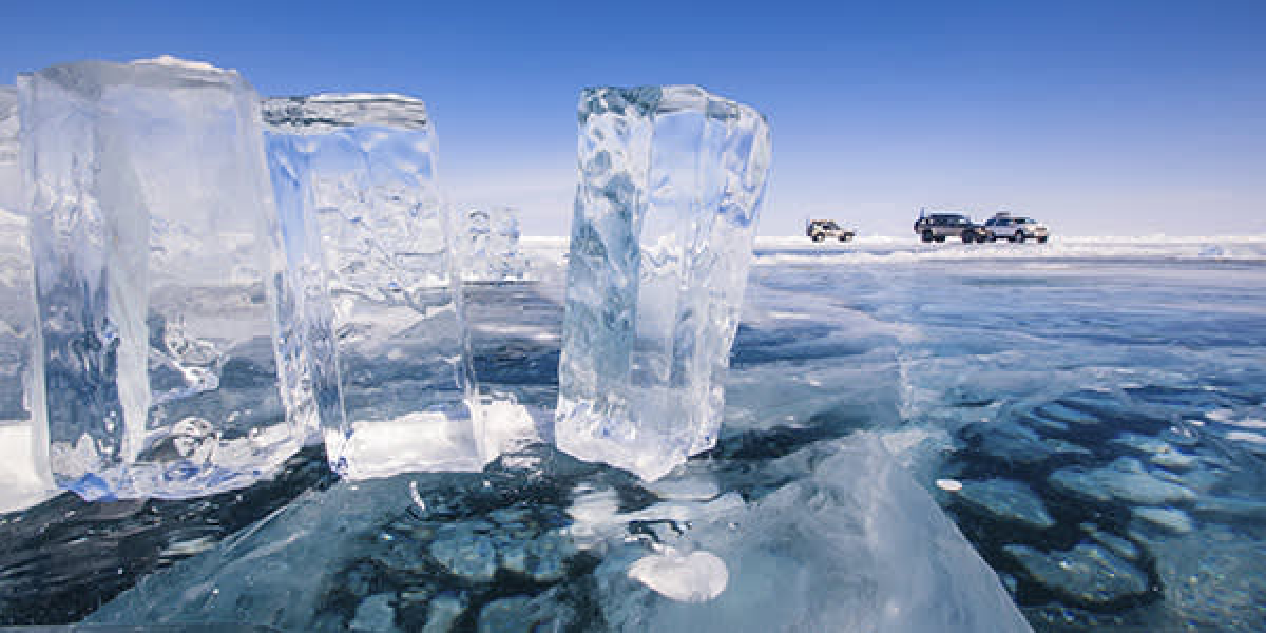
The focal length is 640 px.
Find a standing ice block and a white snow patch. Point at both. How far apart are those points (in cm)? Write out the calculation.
Standing ice block: pixel (159, 281), depth ≈ 114.8 cm
White snow patch: pixel (682, 574), depth ≈ 94.2 cm
Difference across the image ≈ 102.0 cm
Depth difference = 114.8 - 94.2 = 20.6 cm
Distance = sqrt(difference across the image^2 + depth difference^2) = sqrt(102.0^2 + 20.6^2) = 104.1 cm
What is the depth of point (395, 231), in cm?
122.9
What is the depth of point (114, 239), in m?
1.100
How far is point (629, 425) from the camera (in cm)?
132.9
